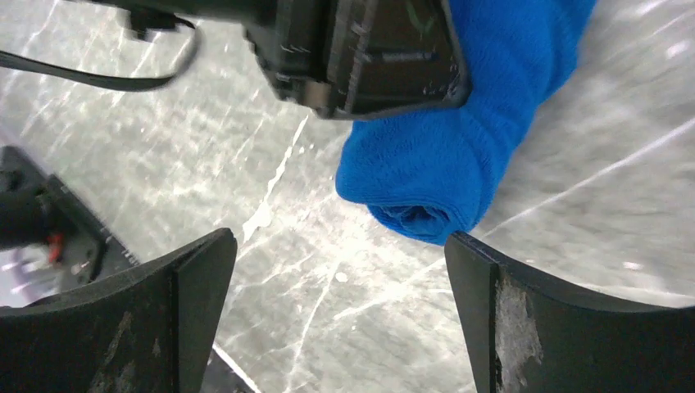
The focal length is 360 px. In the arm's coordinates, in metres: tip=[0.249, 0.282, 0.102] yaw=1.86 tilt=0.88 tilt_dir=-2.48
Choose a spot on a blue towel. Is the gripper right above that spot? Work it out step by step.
Blue towel: pixel (425, 159)
Going straight down, the gripper lands at: (382, 222)
Error right in the image: about 0.029 m
Error up in the image: about 0.034 m
Image right, in the arm's axes = (cos(yaw), sin(yaw)) = (cos(1.86), sin(1.86)) = (-0.285, 0.958)
Image up, in the arm's axes = (-sin(yaw), cos(yaw)) = (-0.958, -0.285)
Move = error right * image right + error up * image up = 0.029 * (-0.285, 0.958) + 0.034 * (-0.958, -0.285) = (-0.041, 0.018) m
Goal = tip + move = (0.249, 0.282) + (-0.041, 0.018) = (0.208, 0.300) m
Distance to move = sqrt((-0.041)^2 + 0.018^2) = 0.045 m
Lined up (within 0.02 m)? 0.045 >= 0.02, so no
